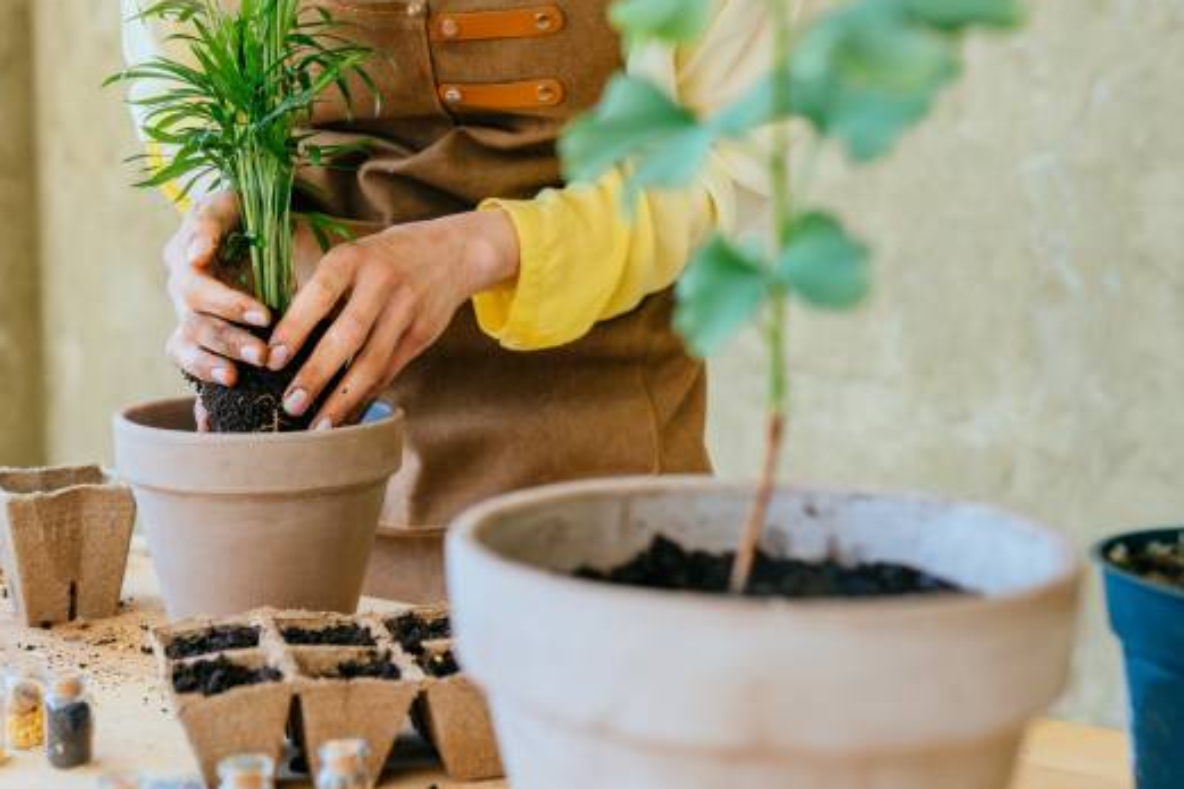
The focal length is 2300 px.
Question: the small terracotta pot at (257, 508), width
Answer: It's about 119 millimeters across.

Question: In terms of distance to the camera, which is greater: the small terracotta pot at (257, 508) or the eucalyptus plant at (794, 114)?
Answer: The small terracotta pot lies farther out.

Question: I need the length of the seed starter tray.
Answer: It measures roughly 142 millimeters.

